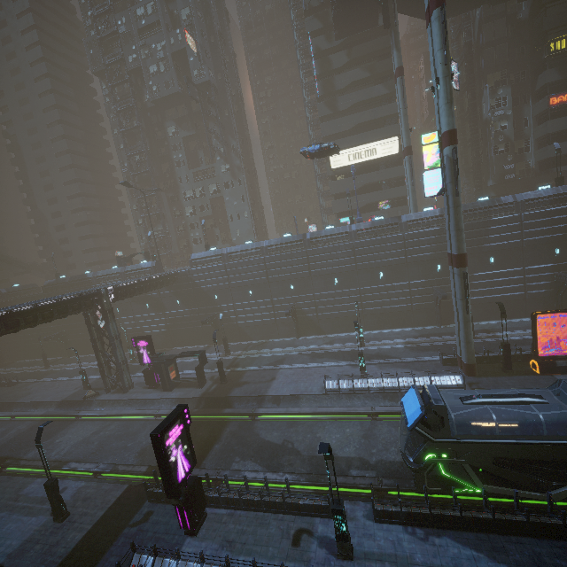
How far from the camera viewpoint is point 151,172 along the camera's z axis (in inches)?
2121

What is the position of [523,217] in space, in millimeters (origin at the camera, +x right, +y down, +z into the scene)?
(26152, -7203, 30938)

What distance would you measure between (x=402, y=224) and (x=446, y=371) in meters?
17.7

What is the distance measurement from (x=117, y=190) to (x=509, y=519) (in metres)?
85.0

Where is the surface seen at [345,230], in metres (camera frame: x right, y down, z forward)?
(7.99, -6.74, 36.25)

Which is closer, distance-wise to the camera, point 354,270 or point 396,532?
point 396,532

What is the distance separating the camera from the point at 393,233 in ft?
114

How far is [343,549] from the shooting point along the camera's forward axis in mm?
11844

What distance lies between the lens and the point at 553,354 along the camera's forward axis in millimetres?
21969

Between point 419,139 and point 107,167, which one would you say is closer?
point 107,167

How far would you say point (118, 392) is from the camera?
32.5 m

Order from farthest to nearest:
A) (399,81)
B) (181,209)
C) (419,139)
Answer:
(419,139) > (181,209) > (399,81)

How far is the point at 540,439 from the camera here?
12.1 m

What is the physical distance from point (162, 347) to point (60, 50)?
68817 millimetres

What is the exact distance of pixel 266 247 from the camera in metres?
39.1

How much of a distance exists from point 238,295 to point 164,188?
102ft

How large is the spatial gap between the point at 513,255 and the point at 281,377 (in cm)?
2928

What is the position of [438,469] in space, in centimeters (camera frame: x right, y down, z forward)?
(752, 907, 1379)

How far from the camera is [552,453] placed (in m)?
12.1

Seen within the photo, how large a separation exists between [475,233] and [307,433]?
28.4m

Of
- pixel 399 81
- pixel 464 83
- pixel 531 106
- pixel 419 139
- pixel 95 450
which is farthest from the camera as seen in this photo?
pixel 419 139

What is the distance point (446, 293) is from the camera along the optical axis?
3091cm

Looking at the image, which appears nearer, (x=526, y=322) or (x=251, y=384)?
(x=251, y=384)
